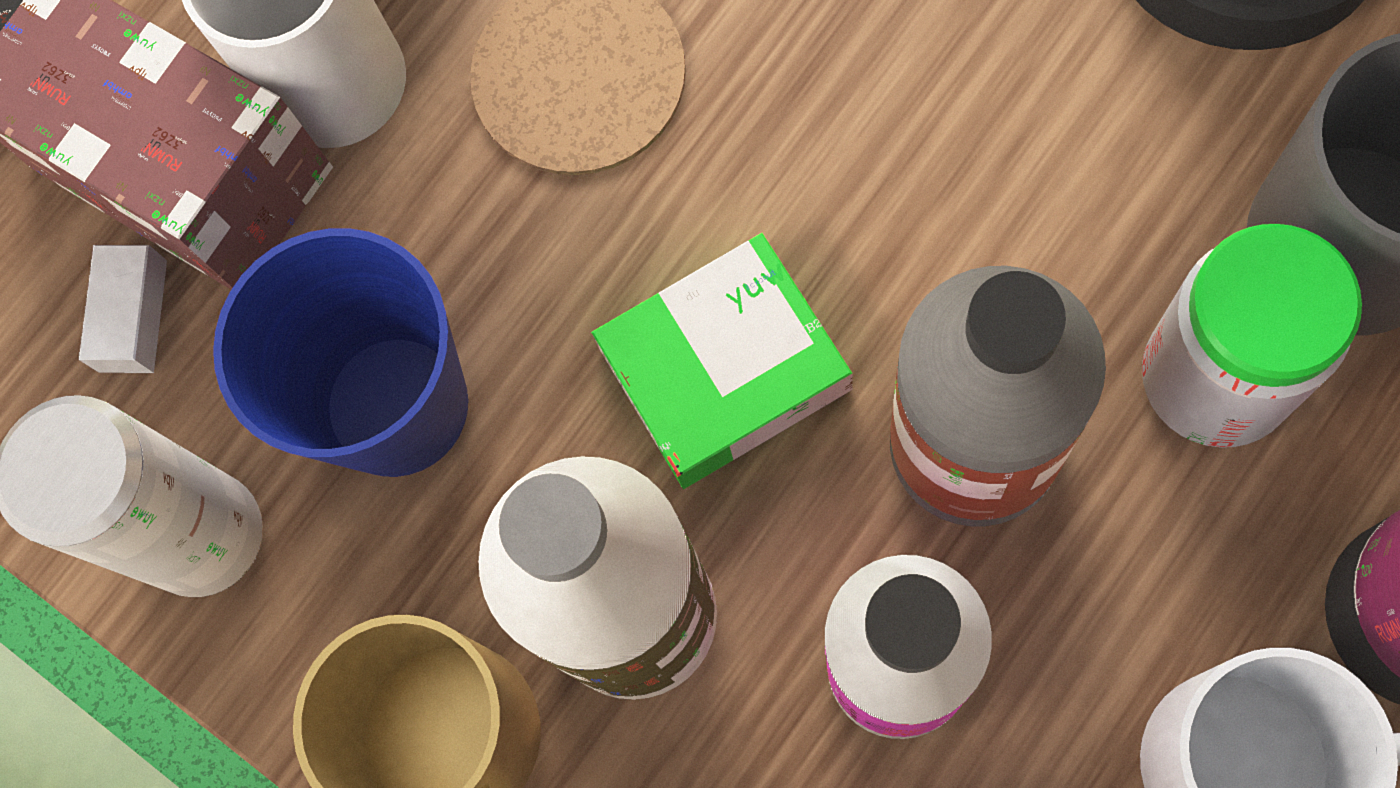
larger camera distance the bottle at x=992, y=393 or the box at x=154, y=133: The box
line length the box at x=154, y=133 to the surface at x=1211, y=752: 47.9 cm
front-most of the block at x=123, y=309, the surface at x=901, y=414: The surface at x=901, y=414
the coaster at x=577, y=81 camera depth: 74.5 cm
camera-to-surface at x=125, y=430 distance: 58.5 cm
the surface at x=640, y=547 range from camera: 52.7 cm
